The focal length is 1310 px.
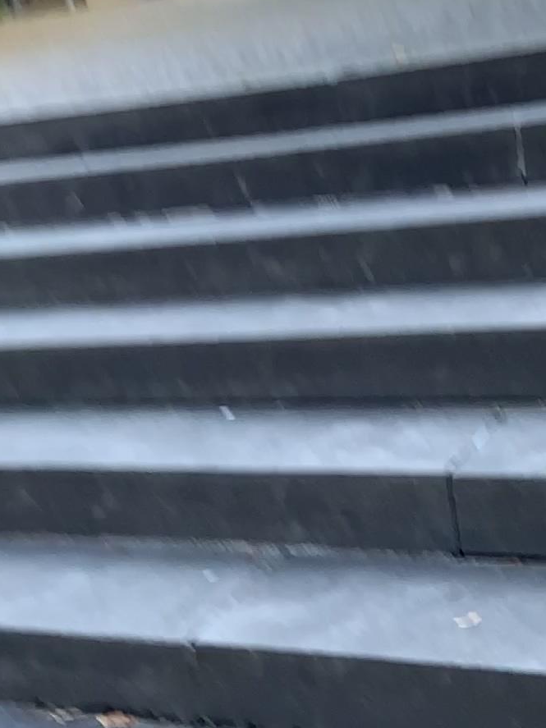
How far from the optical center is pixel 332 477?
2228 millimetres

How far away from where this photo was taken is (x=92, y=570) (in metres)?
2.30

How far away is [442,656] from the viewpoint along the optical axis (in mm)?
1826

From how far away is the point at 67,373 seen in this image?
9.10 feet

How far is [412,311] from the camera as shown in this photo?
254cm

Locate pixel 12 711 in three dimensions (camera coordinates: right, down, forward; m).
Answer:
(-0.42, 0.57, 2.18)

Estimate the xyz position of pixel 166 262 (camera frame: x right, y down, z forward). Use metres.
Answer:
(-0.24, -0.23, 2.99)

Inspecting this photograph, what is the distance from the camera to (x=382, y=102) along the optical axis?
3236 millimetres

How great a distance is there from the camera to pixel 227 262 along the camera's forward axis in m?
2.90

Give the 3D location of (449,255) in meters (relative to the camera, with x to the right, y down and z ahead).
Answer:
(0.36, -0.22, 2.64)

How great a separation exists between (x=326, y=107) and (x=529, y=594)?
172cm

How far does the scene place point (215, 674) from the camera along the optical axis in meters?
2.02

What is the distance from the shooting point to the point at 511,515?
6.78 feet
